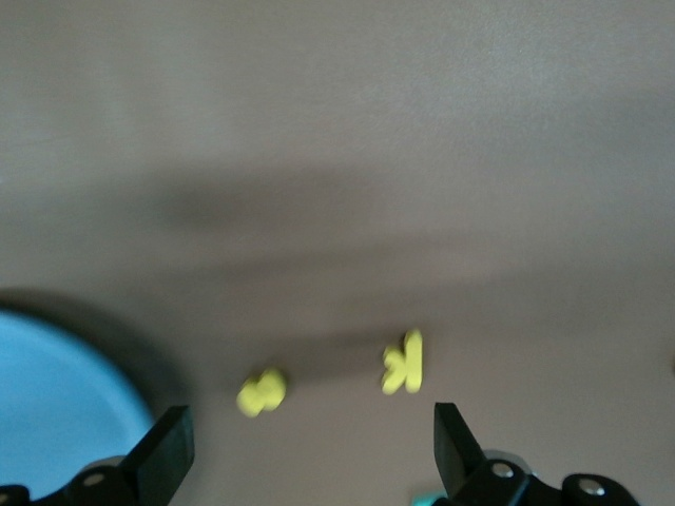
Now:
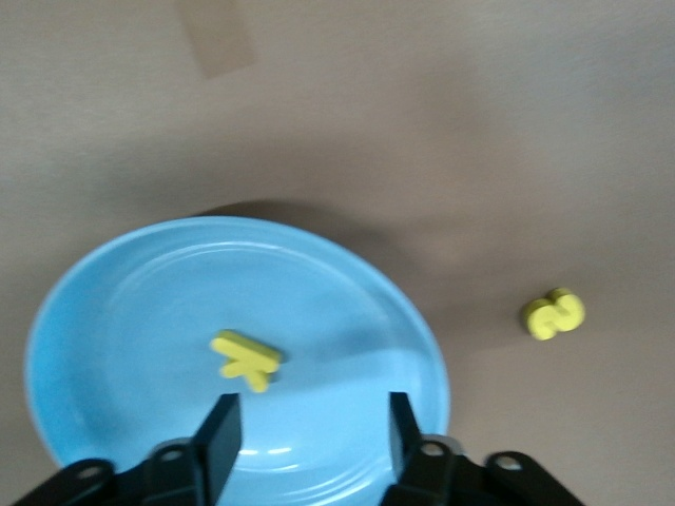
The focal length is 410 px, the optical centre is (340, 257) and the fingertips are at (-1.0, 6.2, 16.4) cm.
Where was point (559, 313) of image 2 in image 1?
[260, 393]
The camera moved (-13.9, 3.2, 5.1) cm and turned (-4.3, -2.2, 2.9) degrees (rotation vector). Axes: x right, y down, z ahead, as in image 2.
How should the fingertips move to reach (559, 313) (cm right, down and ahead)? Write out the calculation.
Match in image 1: (260, 393)
Lens distortion: small
With the camera's turn undone = (260, 393) rotated by (4.3, 2.2, -2.9) degrees = (284, 362)
Shift in x = 284 - 559 = -275 px
Pixels from centre = 284 - 340 = -56 px
Depth = (focal length · move right - pixels from centre · move ahead) / shift = (410 · (-13.9) - (-56) · 5.1) / (-275) = (-5699 - (-285.6)) / (-275) = -5413.4 / (-275) = 19.7 cm
Right of the camera = (x - centre x) · depth / focal length = (559 - 340) · 19.7 / 410 = 10.5 cm
Down from the camera = (y - centre y) · depth / focal length = (313 - 257) · 19.7 / 410 = 2.7 cm
Offset = (right, down, depth) - fingertips = (10.5, 2.7, 19.7) - (-1.0, 6.2, 16.4) = (11.5, -3.5, 3.3) cm
Would closing now pinch that exact spot? no
